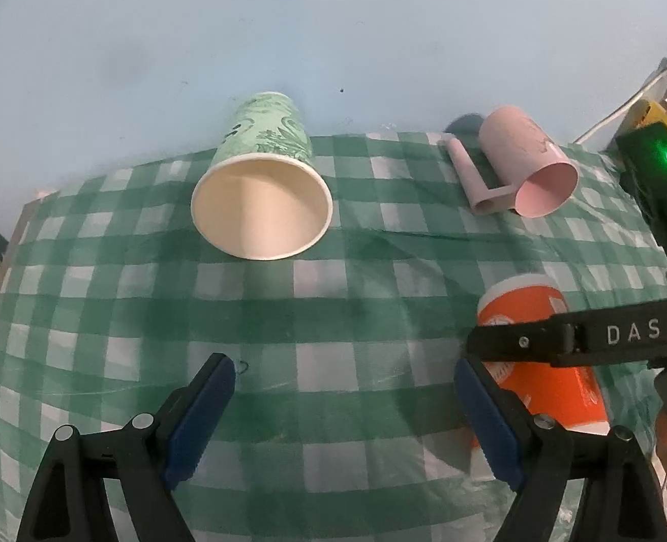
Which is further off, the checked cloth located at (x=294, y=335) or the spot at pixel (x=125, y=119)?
The spot at pixel (x=125, y=119).
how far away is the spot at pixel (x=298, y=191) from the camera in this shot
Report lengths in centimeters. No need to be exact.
Roughly 20 centimeters.
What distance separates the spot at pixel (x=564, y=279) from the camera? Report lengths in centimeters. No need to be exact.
Roughly 22 centimeters.
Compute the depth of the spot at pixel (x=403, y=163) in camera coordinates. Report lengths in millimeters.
Roughly 281 millimeters.
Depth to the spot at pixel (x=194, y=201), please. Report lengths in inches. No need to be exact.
Roughly 7 inches.
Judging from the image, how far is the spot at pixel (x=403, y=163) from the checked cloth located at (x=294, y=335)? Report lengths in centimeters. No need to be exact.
Roughly 19 centimeters.
